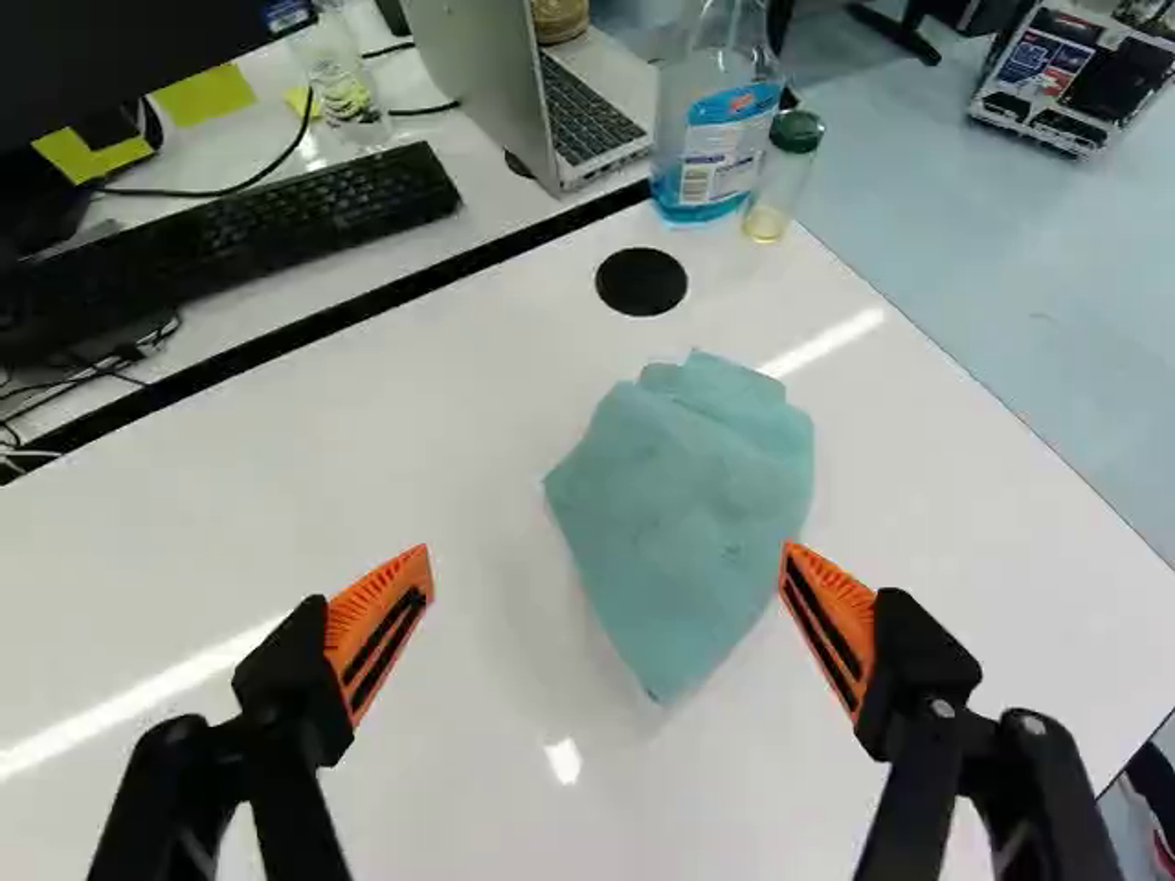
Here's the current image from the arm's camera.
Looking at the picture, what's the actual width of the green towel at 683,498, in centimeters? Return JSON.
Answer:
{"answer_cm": 20.9}
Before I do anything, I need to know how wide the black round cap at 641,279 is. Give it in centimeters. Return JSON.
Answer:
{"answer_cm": 9.0}
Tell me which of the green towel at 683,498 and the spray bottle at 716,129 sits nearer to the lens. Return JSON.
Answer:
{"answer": "green towel"}
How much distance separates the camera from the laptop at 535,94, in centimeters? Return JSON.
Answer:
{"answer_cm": 37.7}
